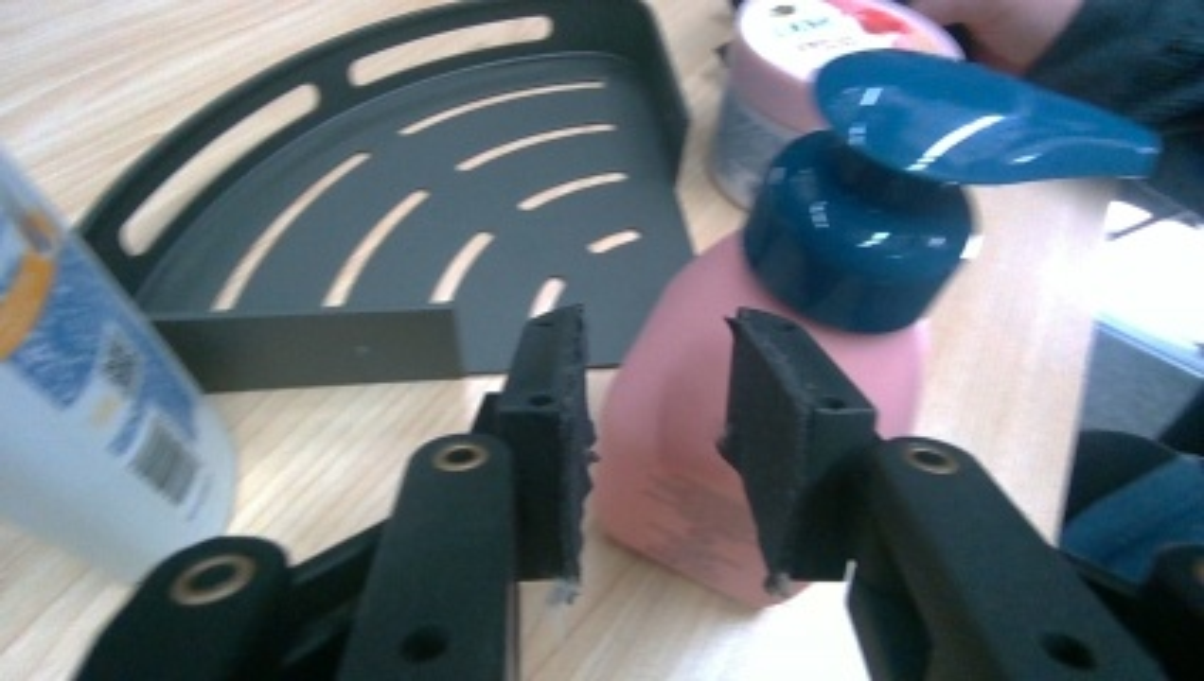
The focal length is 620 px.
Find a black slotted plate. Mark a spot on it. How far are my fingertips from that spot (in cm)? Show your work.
Where the fingertips would meet: at (654, 381), depth ≈ 11.4 cm
Black slotted plate: at (353, 185), depth ≈ 28.1 cm
Forward = object depth − fingertip depth = 28.1 − 11.4 = 16.7 cm
Right of the fingertips ≈ -12.3 cm
Down from the fingertips ≈ -7.9 cm
Straight-line distance = √(forward² + right² + down²) = √(16.7² + (-12.3)² + (-7.9)²) = 22.2 cm
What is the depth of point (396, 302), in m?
0.244
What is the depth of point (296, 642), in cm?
6.1
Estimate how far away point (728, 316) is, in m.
0.109
